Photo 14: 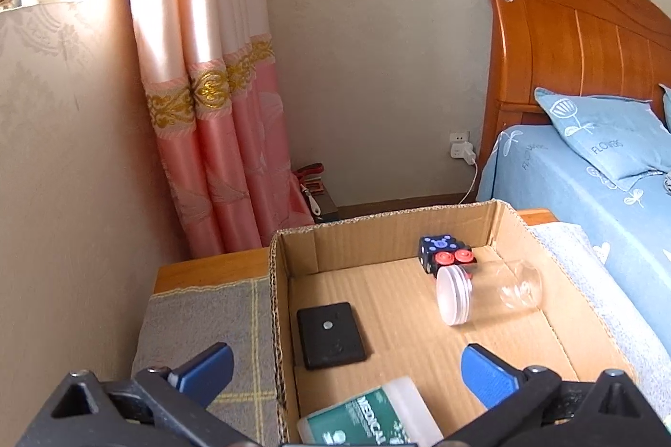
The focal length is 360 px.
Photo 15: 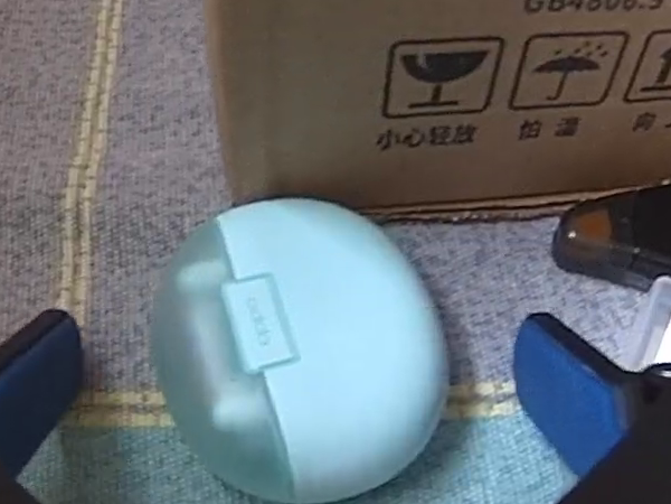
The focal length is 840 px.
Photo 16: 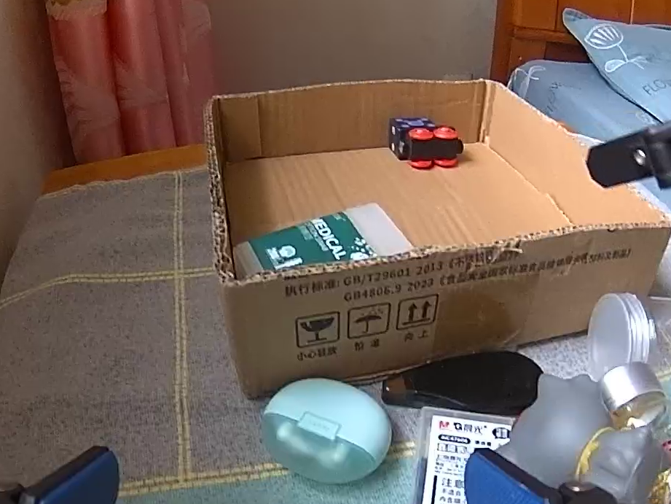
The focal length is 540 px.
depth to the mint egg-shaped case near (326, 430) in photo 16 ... 9.3 inches
